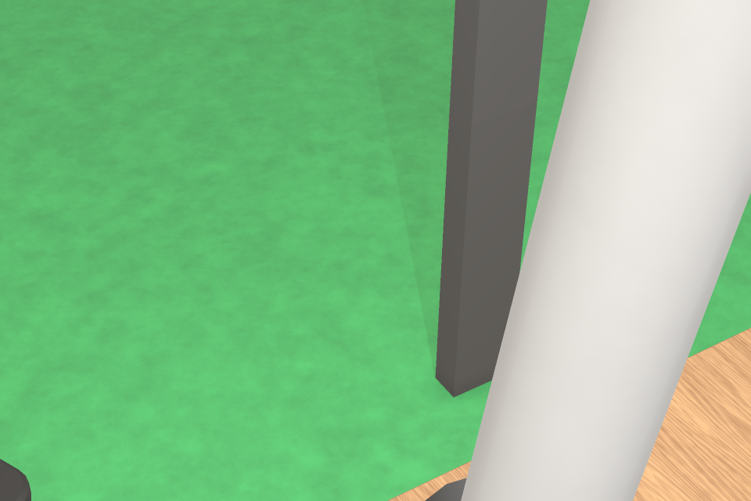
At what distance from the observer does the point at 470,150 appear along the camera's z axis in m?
1.939

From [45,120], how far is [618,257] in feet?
8.540

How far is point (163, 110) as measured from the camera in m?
2.984

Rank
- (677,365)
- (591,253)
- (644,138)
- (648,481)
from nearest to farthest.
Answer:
(644,138) → (591,253) → (677,365) → (648,481)

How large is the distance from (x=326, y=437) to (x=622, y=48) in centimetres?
178.2

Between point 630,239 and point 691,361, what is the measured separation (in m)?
0.689

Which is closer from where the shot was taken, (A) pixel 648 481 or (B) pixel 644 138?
(B) pixel 644 138

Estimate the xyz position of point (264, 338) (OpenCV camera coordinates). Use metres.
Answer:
(-0.203, 0.162, 2.382)

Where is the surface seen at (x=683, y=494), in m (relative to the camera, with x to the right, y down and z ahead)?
(0.245, 0.194, 1.030)

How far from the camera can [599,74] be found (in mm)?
472

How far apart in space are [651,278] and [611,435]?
8.8cm

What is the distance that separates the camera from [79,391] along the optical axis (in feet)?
7.446

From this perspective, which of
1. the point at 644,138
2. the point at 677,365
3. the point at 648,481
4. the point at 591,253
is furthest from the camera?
the point at 648,481

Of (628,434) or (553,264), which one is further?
(628,434)

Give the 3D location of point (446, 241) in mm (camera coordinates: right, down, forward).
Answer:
(115, -15, 2097)

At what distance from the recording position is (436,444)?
2.180 metres

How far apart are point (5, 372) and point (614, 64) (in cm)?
200.6

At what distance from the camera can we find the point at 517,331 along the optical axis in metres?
0.561

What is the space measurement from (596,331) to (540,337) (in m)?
0.028

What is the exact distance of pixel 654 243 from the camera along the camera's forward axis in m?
0.495

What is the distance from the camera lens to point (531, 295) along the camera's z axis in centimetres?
54.3

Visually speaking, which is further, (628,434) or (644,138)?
(628,434)

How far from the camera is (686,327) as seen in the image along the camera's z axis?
0.532 metres
